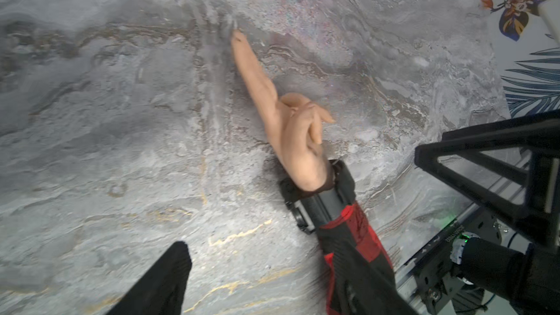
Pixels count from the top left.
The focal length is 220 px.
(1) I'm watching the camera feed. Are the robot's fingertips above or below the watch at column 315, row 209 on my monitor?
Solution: Below.
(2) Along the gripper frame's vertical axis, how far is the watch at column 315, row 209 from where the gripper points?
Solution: 2.8 in down.
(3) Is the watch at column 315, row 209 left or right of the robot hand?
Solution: right
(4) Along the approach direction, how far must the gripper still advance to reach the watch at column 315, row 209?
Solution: Approx. 3.7 in.
